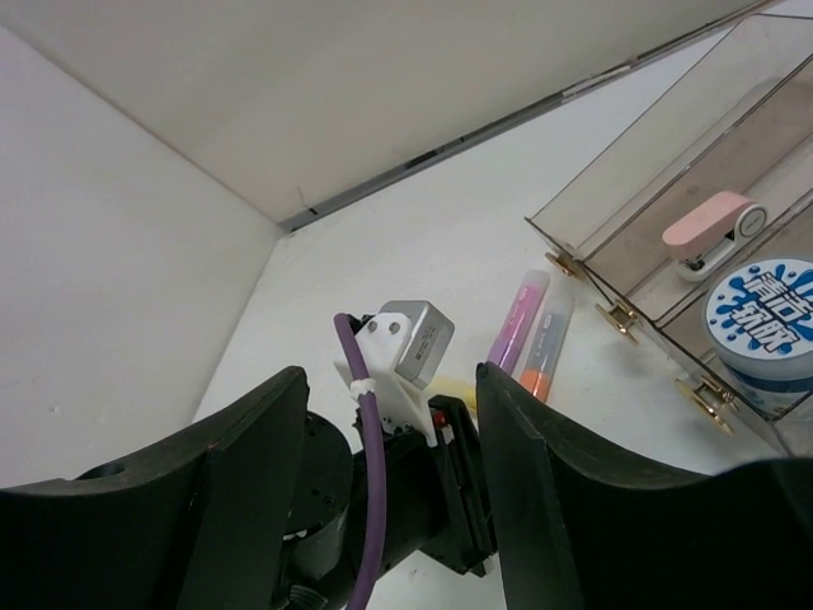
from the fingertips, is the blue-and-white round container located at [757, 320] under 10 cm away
No
